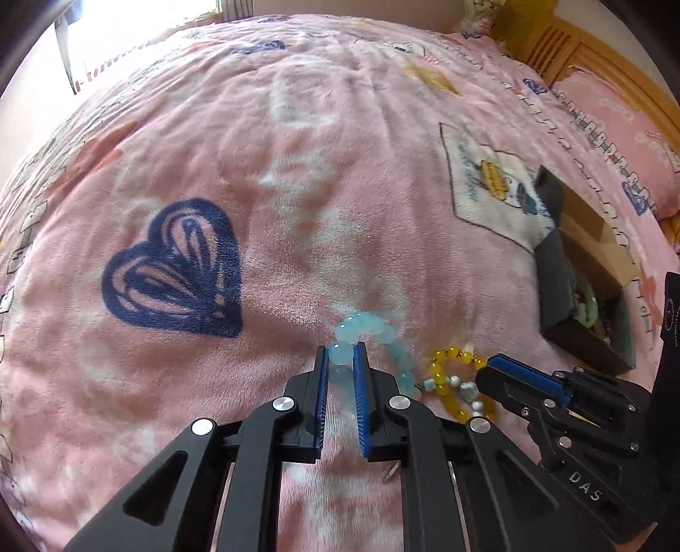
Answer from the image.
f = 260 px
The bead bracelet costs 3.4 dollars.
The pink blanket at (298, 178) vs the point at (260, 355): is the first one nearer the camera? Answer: No.
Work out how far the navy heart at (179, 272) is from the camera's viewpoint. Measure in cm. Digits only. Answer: 15.4
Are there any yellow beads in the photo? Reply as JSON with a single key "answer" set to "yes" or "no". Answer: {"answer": "yes"}
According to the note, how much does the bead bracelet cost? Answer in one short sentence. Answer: The bead bracelet costs 3.4 dollars.
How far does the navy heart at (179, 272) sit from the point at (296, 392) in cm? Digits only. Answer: 12.4
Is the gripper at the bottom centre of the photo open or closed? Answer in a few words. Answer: Slightly open
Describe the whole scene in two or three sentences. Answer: A black robotic gripper reaches over a bed covered in pink patterned fabric with dark blue hearts. Near its fingertips lie a loop of pale blue beads and a smaller loop with yellow and silvery beads. An open dark box sits to the right, with a wooden headboard behind it and bright light coming in at the upper left.
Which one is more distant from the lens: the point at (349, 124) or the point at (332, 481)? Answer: point at (349, 124)
